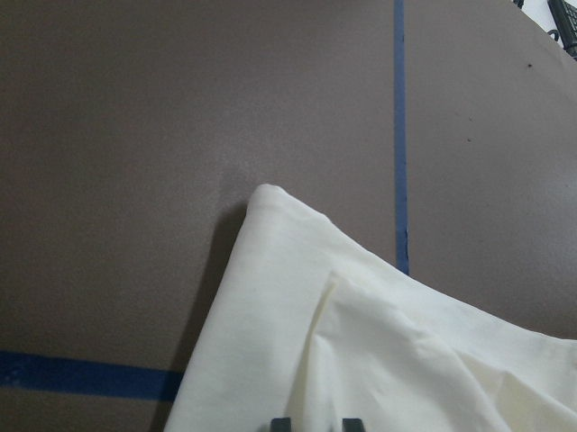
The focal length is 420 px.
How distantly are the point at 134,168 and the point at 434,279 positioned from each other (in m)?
0.175

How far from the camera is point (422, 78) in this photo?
29.7 centimetres

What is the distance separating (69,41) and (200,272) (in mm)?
103

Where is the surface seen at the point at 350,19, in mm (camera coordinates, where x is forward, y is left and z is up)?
(268, -39, 128)

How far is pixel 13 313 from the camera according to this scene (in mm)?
129

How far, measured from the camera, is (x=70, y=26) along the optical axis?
0.539 ft

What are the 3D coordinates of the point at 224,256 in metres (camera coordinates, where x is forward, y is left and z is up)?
(0.175, 0.027, -0.016)

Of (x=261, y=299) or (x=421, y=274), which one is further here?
(x=421, y=274)

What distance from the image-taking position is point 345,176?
0.227m

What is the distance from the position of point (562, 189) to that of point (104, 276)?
15.43 inches

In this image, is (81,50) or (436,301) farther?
(436,301)

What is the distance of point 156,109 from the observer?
175mm

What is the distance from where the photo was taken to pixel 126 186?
15.9cm

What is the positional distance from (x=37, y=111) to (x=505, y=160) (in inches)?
12.63

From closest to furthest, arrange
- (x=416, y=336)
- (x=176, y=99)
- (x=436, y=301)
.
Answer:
1. (x=176, y=99)
2. (x=416, y=336)
3. (x=436, y=301)

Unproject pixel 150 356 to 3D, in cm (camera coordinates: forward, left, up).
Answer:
(14.7, 4.9, -4.9)

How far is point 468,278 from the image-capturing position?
0.264 meters

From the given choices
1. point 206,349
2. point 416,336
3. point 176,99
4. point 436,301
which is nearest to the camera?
point 206,349

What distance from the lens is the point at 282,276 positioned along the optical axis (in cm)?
18.0

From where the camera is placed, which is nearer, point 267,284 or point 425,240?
point 267,284

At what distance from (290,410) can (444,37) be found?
302 millimetres

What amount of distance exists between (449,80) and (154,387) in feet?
0.957

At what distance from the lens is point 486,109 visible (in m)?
0.340
